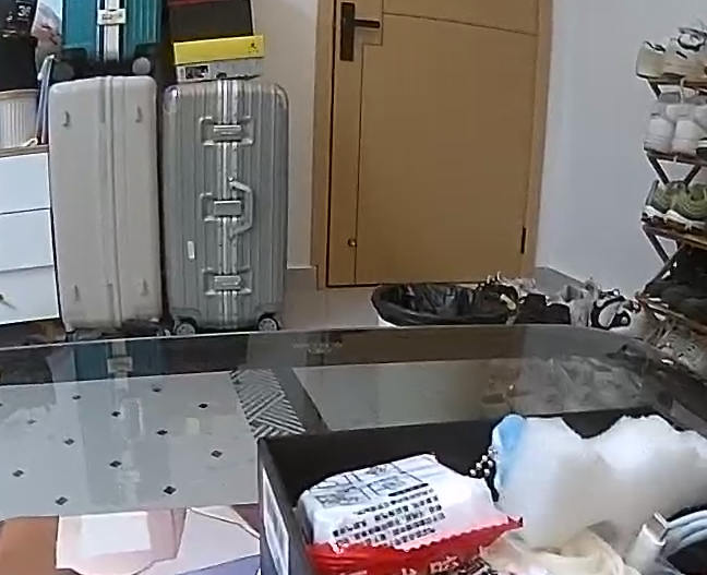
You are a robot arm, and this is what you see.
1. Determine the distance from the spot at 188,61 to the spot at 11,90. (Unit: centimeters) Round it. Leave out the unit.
50
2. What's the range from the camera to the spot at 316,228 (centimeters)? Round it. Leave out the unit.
246
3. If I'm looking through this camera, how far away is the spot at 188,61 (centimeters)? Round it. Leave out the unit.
180
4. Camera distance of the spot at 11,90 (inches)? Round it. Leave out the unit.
64
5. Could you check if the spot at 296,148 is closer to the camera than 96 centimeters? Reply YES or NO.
NO.
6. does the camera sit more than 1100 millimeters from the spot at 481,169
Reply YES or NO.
YES.
